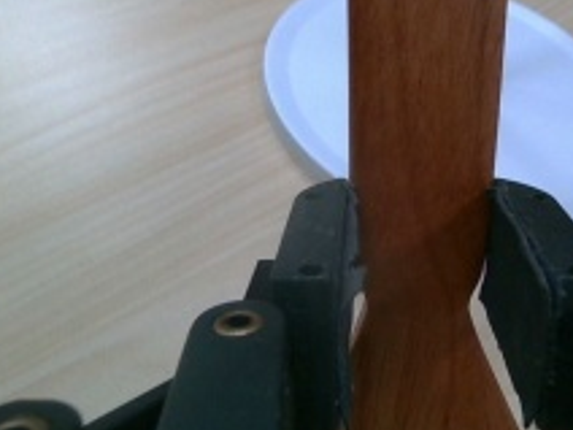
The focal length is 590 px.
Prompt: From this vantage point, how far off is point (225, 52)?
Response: approx. 325 mm

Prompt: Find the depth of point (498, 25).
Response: approx. 89 mm

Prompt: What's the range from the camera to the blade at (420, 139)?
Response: approx. 94 mm

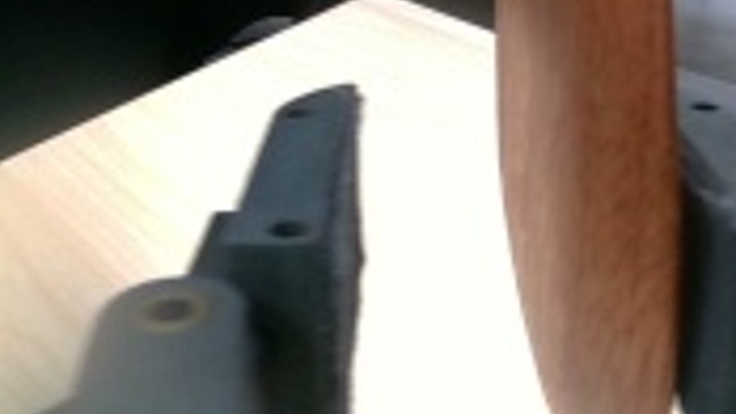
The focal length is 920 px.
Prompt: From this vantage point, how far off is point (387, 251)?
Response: approx. 460 mm

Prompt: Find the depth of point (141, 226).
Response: approx. 502 mm

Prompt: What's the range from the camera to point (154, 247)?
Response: approx. 485 mm

